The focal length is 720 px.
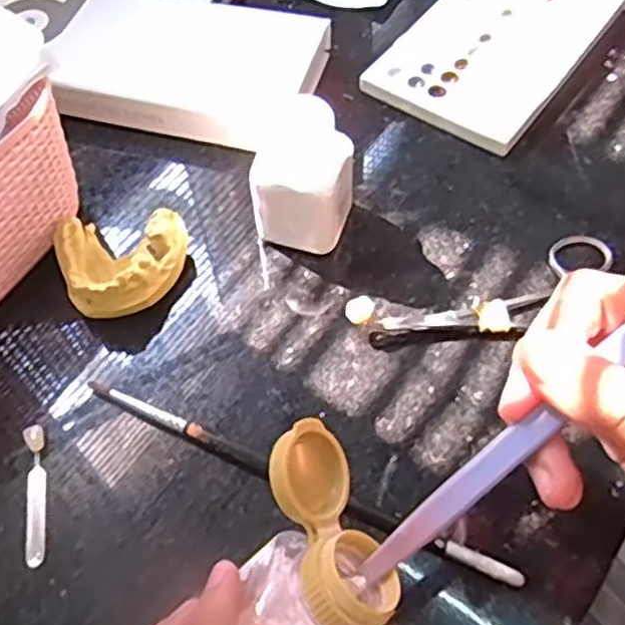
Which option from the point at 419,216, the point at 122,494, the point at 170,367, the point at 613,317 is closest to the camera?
the point at 613,317

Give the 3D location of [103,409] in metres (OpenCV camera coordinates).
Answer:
(-0.093, 0.043, 0.321)

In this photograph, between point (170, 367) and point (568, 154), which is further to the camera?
point (568, 154)

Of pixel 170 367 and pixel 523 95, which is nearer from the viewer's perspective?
pixel 170 367

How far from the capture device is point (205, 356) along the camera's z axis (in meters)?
0.333

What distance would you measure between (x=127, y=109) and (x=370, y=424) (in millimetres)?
229

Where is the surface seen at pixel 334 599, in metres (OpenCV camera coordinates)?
(0.006, 0.080, 0.211)

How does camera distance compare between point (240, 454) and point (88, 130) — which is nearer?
point (240, 454)

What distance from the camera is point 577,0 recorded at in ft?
1.476

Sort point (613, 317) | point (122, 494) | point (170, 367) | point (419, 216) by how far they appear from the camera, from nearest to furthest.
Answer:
point (613, 317), point (122, 494), point (170, 367), point (419, 216)

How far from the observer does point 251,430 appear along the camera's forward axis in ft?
1.033

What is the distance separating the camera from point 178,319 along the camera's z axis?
13.57 inches

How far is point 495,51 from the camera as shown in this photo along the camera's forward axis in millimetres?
424

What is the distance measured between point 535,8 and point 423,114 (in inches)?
4.57

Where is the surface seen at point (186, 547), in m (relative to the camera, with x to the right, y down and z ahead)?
(-0.050, 0.091, 0.289)

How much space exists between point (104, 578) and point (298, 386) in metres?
0.109

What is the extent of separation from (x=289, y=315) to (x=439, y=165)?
124 millimetres

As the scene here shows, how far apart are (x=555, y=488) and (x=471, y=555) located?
0.076 m

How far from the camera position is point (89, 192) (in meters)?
0.388

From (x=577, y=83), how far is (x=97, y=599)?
1.204 ft

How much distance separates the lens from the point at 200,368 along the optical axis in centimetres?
33.0

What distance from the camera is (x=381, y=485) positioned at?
30.2 centimetres

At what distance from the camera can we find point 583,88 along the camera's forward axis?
42.0cm
